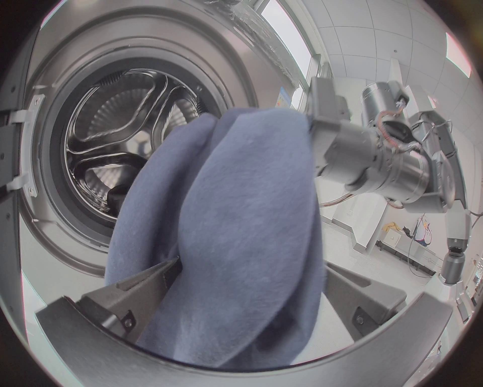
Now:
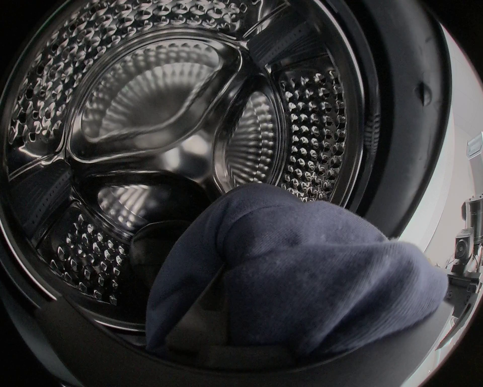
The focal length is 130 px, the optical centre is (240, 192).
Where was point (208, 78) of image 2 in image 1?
[148, 95]
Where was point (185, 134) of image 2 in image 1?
[137, 129]
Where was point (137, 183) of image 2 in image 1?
[112, 162]
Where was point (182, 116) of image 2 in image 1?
[134, 120]
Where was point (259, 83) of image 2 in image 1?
[181, 91]
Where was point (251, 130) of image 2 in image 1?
[180, 123]
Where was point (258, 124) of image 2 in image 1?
[185, 118]
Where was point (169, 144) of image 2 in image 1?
[129, 136]
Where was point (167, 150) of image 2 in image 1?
[128, 140]
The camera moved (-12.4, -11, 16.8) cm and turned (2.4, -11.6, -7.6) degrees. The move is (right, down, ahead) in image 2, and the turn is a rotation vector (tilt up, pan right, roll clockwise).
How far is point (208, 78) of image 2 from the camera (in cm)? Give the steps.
Same point in image 1: (148, 95)
Lens distortion: too large to triangulate
Estimated depth ≈ 18.1 cm
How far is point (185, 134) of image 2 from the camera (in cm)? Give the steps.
Same point in image 1: (137, 129)
Lens distortion: too large to triangulate
Estimated depth ≈ 19.8 cm
